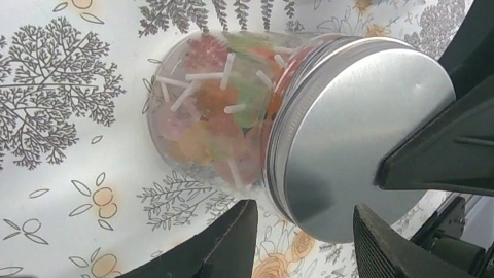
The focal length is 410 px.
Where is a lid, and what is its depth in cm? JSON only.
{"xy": [372, 91], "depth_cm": 14.5}
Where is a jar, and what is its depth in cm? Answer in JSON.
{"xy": [285, 122], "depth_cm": 14.2}
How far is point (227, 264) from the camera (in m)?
0.097
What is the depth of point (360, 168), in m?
0.160
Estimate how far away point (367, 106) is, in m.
0.148
